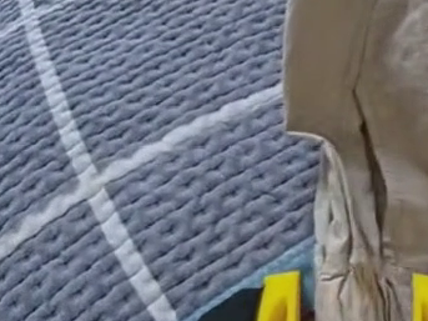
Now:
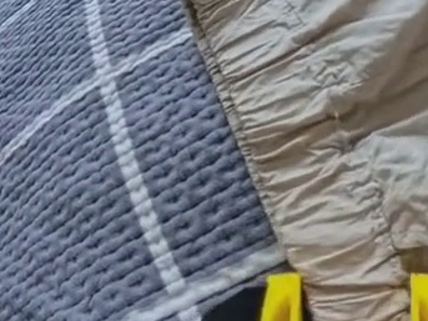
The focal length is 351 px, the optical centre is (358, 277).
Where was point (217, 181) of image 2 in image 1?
out of view
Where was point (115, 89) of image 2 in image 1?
out of view
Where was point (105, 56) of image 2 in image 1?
out of view
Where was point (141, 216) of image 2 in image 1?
out of view
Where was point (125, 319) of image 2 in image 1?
out of view
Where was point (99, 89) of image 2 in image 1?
out of view
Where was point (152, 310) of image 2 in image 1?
out of view
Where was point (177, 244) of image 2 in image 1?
out of view
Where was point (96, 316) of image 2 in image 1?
out of view
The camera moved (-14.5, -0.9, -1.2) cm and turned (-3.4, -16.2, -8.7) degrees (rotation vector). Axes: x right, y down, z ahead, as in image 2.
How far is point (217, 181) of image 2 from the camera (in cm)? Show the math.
Match in image 1: out of view, so can't triangulate
Depth by eye ≈ 17.1 cm
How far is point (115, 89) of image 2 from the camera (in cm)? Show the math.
Match in image 1: out of view, so can't triangulate
Depth by eye ≈ 16.7 cm
